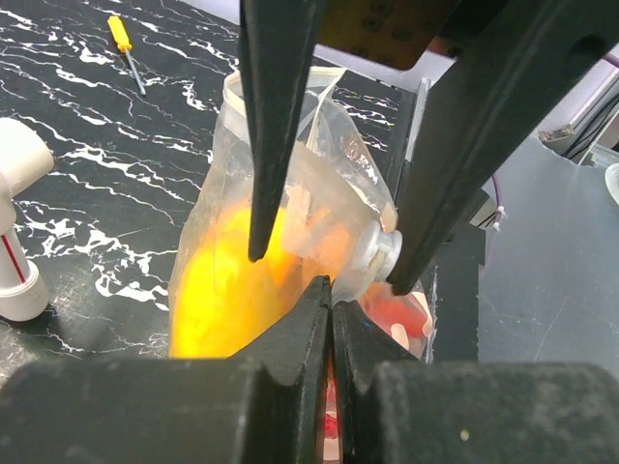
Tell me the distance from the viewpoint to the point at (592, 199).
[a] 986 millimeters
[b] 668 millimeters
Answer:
b
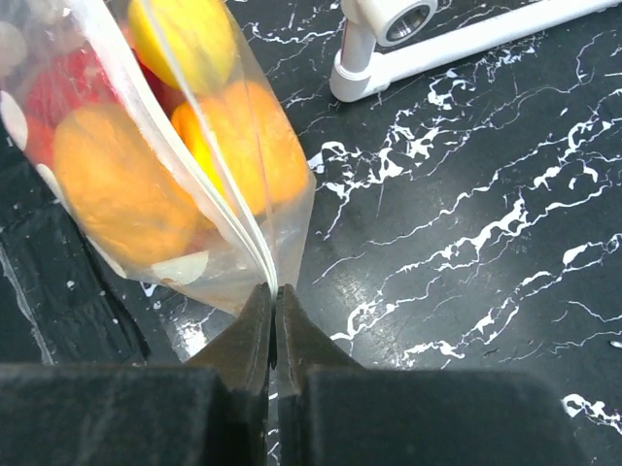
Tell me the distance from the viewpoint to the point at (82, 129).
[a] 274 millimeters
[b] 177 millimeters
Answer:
b
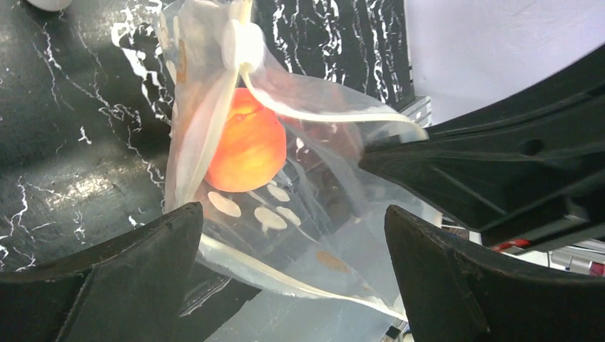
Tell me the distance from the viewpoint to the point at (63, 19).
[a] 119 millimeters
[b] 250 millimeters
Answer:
b
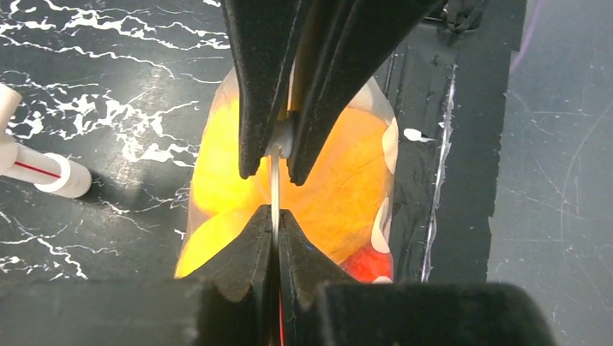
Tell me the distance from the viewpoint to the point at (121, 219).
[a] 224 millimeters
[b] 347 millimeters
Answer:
b
